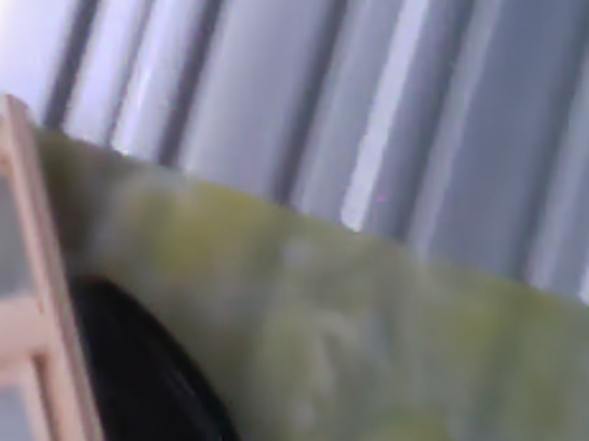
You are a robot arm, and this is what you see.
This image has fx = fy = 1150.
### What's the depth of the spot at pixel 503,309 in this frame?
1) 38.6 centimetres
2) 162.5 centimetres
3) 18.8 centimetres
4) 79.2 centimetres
1) 38.6 centimetres

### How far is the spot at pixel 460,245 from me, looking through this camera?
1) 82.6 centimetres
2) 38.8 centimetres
2) 38.8 centimetres

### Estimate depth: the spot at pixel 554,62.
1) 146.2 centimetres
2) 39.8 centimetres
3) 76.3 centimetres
2) 39.8 centimetres

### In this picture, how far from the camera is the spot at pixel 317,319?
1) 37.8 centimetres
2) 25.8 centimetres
1) 37.8 centimetres

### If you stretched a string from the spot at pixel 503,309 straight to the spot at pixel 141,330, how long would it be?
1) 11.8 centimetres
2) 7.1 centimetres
1) 11.8 centimetres

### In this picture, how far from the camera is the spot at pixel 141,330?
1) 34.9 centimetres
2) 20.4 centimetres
1) 34.9 centimetres

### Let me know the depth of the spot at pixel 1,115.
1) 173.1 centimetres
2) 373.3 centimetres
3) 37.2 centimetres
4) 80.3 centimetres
3) 37.2 centimetres

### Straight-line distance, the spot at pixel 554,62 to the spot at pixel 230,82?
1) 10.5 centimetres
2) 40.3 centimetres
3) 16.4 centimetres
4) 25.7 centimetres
1) 10.5 centimetres

